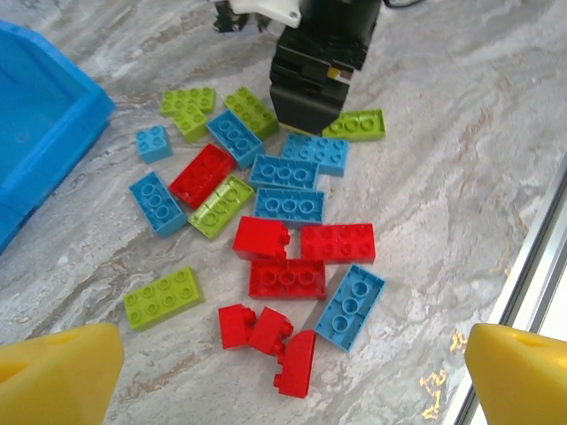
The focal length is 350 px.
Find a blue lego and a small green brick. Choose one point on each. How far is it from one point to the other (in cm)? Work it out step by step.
Blue lego: pixel (339, 325), depth ≈ 27.6 cm
Small green brick: pixel (241, 102), depth ≈ 38.3 cm
Difference in the image plane ≈ 23.1 cm
Depth difference = 38.3 - 27.6 = 10.7 cm
Straight-line distance = √(difference in the image plane² + depth difference²) = √(23.1² + 10.7²) = 25.5 cm
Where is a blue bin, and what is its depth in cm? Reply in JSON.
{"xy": [58, 130], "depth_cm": 35.1}
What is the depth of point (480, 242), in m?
0.305
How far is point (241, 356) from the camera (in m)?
0.290
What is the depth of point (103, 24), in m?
0.507
